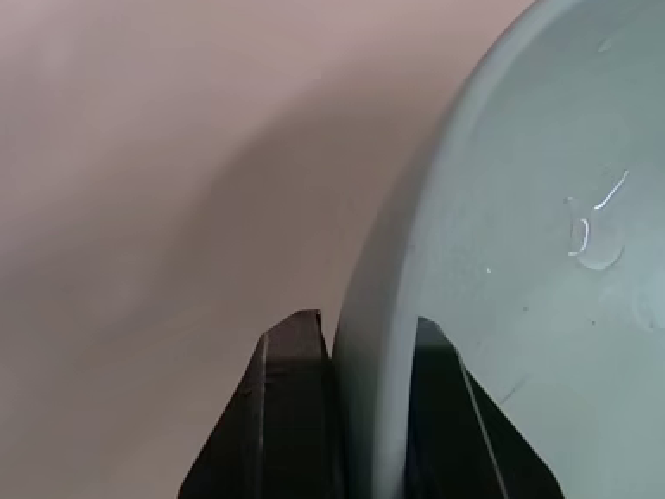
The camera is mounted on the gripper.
**Find the distance between the bowl at 615,275 and the camera.**
14 centimetres

**is the camera less than 3.9 centimetres away from the spot at pixel 417,347
Answer yes or no.**
no

**Tell me the distance between the spot at pixel 658,387 and the bowl at 615,275.**
3 centimetres

**Which has more distance from the camera: the spot at pixel 658,387 or the spot at pixel 411,365?**
the spot at pixel 658,387

**What's the distance to the spot at pixel 591,223 from the camera position?**
13 centimetres

**How far would I have to move to get from the spot at pixel 411,365 to the spot at pixel 591,223 in a straight line?**
8 centimetres

**Please determine how far apart the spot at pixel 619,263 and the spot at pixel 586,187 are.**
2 centimetres

**Distance between the spot at pixel 417,347 and the spot at pixel 297,120 please**
11 centimetres

